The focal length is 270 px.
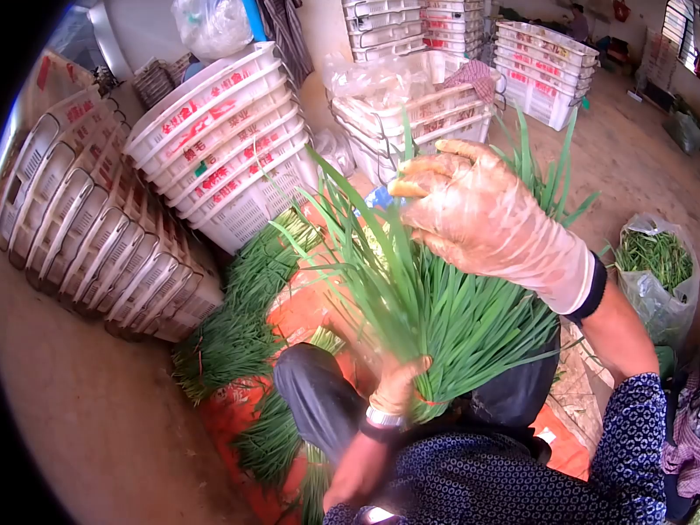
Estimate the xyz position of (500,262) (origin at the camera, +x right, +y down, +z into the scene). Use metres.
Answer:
(0.116, 0.000, 0.186)

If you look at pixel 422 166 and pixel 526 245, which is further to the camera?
pixel 422 166

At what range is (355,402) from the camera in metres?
0.508

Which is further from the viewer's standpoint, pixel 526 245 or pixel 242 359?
pixel 242 359

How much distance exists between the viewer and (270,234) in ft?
3.902

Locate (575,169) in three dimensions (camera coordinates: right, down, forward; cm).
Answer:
(123.9, -54.2, 105.0)

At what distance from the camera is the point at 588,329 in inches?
6.92

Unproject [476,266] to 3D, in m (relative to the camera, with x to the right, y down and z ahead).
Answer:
(0.102, 0.003, 0.201)

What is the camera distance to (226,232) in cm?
108.1

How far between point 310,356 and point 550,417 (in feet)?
2.708

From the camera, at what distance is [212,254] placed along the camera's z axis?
1320 millimetres

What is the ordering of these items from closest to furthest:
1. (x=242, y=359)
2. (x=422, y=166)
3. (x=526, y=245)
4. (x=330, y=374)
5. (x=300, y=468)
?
(x=526, y=245), (x=422, y=166), (x=330, y=374), (x=300, y=468), (x=242, y=359)

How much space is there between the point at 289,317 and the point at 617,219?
5.496 feet

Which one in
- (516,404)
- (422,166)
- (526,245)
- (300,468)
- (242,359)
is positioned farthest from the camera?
(242,359)

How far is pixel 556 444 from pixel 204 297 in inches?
58.38

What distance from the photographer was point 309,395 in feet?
1.597

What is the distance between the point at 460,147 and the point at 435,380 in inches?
13.12

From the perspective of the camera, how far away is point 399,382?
0.342 meters

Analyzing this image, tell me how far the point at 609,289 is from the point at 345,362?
860mm

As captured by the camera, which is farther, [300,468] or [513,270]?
[300,468]

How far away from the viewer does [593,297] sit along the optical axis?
0.158 metres

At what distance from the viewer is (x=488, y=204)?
178 mm

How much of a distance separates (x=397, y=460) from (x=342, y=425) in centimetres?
12.8
